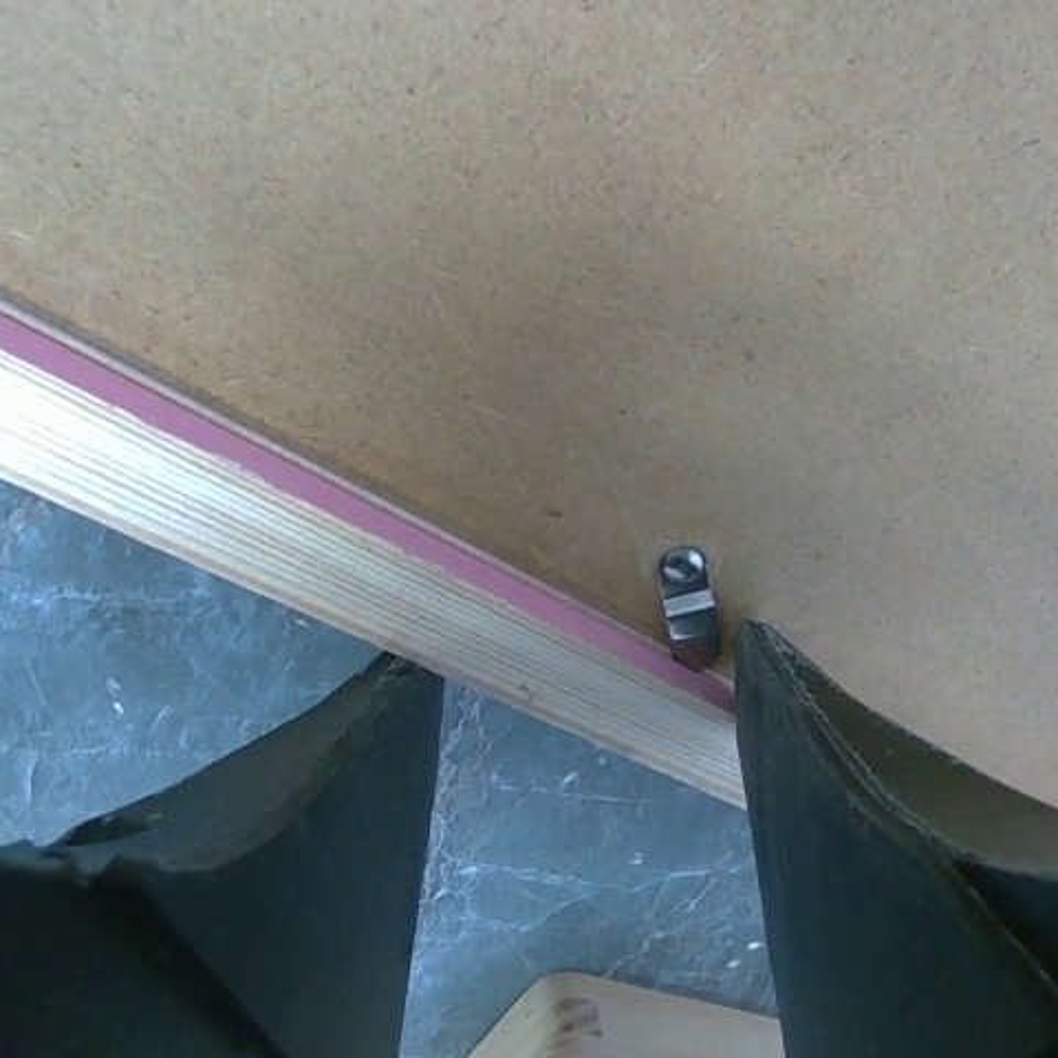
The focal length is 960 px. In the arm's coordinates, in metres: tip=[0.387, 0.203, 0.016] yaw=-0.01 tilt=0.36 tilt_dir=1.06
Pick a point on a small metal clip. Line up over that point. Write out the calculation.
Small metal clip: pixel (693, 622)
Going straight down, the gripper lands at: (587, 642)
Gap right in the image ≈ 0.017 m
Gap up in the image ≈ 0.001 m
Image right, in the arm's axes = (cos(yaw), sin(yaw)) = (cos(-0.01), sin(-0.01)) = (1.000, -0.010)
Image up, in the arm's axes = (-sin(yaw), cos(yaw)) = (0.010, 1.000)
Move = gap right × image right + gap up × image up = 0.017 × (1.000, -0.010) + 0.001 × (0.010, 1.000) = (0.017, 0.001) m
New position = tip + move = (0.387, 0.203) + (0.017, 0.001) = (0.404, 0.204) m
Distance to move = √(0.017² + 0.001²) = 0.017 m
Lined up already (within 0.02 m)? 0.017 < 0.02, so yes
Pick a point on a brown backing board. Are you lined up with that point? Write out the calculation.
Brown backing board: pixel (979, 307)
Going straight down, the gripper lands at: (587, 642)
Gap right in the image ≈ 0.056 m
Gap up in the image ≈ 0.050 m
Image right, in the arm's axes = (cos(yaw), sin(yaw)) = (cos(-0.01), sin(-0.01)) = (1.000, -0.010)
Image up, in the arm's axes = (-sin(yaw), cos(yaw)) = (0.010, 1.000)
Move = gap right × image right + gap up × image up = 0.056 × (1.000, -0.010) + 0.050 × (0.010, 1.000) = (0.057, 0.049) m
New position = tip + move = (0.387, 0.203) + (0.057, 0.049) = (0.444, 0.252) m
Distance to move = √(0.057² + 0.049²) = 0.075 m
Lined up (within 0.02 m)? 0.075 ≥ 0.02, so no
